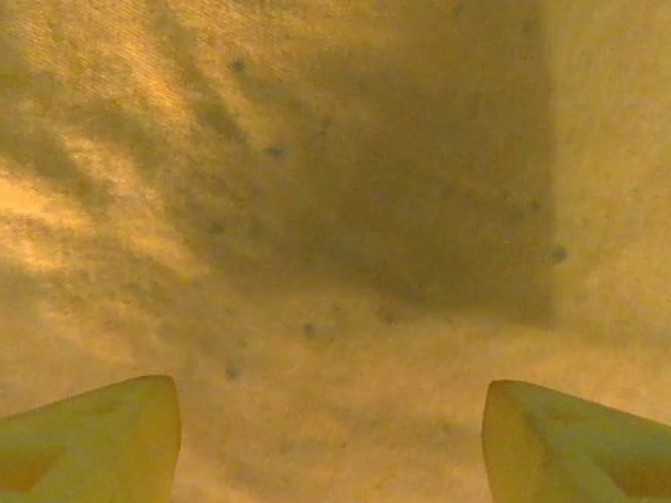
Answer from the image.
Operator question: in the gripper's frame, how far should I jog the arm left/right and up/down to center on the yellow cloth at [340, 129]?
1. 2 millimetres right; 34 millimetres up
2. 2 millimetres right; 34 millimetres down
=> 1
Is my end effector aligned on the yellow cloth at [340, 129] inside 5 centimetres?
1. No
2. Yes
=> 2
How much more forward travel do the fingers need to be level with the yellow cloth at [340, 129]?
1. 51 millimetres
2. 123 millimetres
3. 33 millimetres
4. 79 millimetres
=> 3
